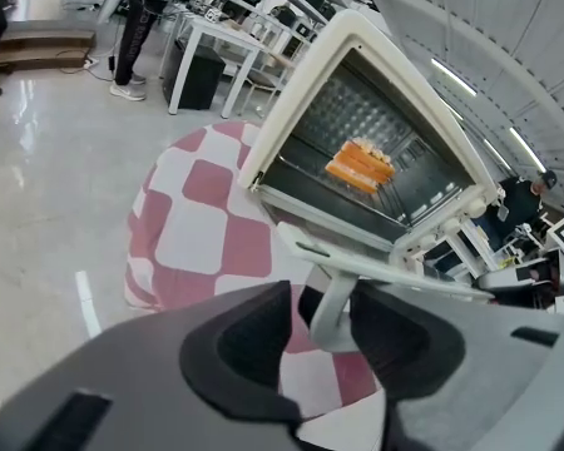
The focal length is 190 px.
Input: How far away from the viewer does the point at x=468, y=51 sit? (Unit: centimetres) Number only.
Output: 134.5
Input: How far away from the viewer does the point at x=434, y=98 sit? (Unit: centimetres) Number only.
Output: 12.9
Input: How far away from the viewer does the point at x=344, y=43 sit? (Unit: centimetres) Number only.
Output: 11.1
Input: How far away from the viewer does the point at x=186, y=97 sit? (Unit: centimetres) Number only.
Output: 129.6
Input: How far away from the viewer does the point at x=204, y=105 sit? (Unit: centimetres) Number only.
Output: 147.9
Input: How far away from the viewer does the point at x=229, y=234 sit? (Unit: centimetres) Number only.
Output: 24.8
